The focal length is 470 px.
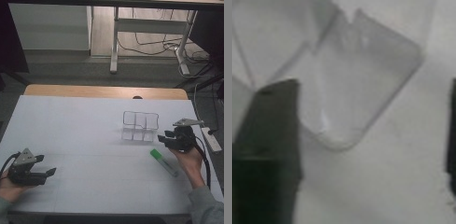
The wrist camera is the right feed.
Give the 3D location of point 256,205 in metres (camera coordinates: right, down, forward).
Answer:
(-0.014, 0.015, 0.074)

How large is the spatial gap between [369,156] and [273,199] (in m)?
0.101

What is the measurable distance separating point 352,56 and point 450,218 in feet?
0.213

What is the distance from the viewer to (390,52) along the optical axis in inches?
6.67

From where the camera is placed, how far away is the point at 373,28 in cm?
14.3

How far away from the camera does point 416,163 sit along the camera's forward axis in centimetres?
17.0

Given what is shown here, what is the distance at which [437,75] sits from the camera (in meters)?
0.189

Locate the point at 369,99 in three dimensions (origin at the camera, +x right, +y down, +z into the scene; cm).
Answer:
(1.0, -0.5, 17.9)

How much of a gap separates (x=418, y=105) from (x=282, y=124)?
0.107 metres

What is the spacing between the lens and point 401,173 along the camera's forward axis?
0.169 m

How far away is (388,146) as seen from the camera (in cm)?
17.4

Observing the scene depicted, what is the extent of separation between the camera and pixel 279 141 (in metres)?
0.078

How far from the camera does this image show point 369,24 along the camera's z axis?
0.459 feet

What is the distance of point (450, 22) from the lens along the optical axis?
7.97 inches

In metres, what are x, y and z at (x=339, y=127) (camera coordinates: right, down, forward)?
(-0.002, 0.005, 0.176)
